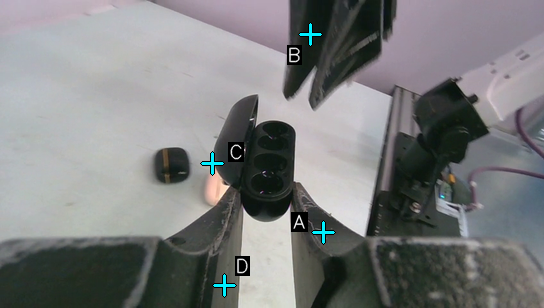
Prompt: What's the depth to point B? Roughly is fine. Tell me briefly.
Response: Close to 22 centimetres.

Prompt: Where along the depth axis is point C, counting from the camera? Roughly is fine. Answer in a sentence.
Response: I'd estimate 39 centimetres.

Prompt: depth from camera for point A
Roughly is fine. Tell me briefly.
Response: Around 8 centimetres.

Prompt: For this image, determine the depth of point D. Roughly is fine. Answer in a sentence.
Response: The depth is 7 centimetres.

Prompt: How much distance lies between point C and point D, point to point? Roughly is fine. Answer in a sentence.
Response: I get 32 centimetres.

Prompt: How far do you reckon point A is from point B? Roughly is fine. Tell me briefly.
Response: approx 19 centimetres

